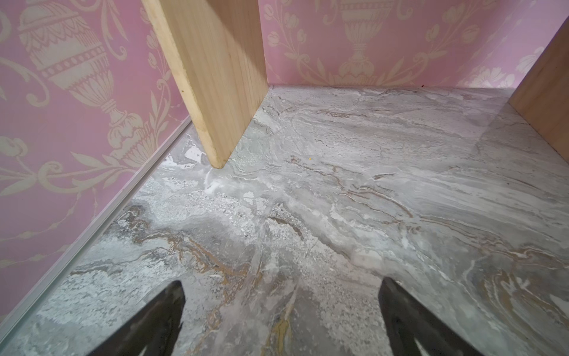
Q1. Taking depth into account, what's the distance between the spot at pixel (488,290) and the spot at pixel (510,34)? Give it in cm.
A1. About 38.3 centimetres

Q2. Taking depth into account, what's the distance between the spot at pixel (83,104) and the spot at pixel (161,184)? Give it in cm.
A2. About 13.6 centimetres

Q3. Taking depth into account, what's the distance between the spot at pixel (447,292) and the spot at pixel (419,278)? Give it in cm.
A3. About 1.8 centimetres

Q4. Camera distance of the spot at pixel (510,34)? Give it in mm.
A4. About 306 millimetres

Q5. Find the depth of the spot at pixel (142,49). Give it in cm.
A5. About 31.1 centimetres

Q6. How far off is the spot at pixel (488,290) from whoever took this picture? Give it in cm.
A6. About 14.2 centimetres

